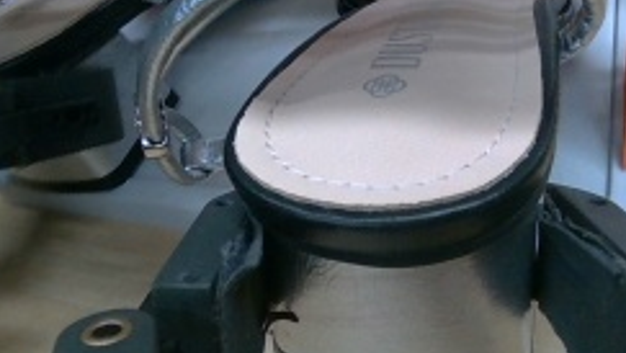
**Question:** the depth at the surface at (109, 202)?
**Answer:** 0.198 meters

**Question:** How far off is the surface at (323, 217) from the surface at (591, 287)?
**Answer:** 0.038 meters

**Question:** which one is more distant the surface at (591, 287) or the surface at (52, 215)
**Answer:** the surface at (52, 215)

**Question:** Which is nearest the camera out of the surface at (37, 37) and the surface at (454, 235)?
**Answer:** the surface at (454, 235)

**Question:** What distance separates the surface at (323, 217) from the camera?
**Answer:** 0.071 meters

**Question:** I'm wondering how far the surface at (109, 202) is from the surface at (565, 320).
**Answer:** 0.159 meters

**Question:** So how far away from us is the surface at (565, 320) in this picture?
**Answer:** 0.082 meters

